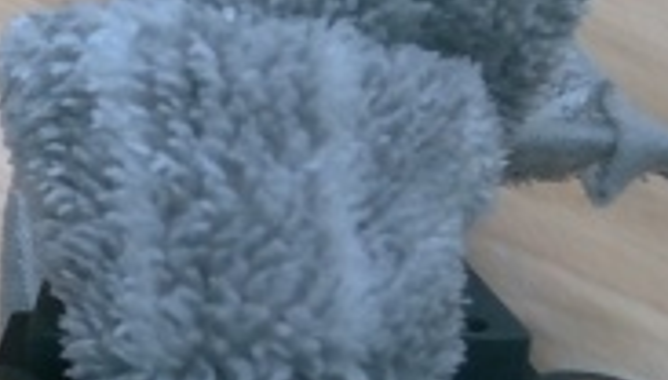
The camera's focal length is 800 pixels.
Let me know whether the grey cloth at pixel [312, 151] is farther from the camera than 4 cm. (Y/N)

Y

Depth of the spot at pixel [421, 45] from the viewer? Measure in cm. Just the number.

8.1

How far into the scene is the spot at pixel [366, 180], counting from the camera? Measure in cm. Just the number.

7.5

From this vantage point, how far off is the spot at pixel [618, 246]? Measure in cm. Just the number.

18.1

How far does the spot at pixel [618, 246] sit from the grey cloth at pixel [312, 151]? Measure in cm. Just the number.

12.5

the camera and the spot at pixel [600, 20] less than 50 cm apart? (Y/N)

Y

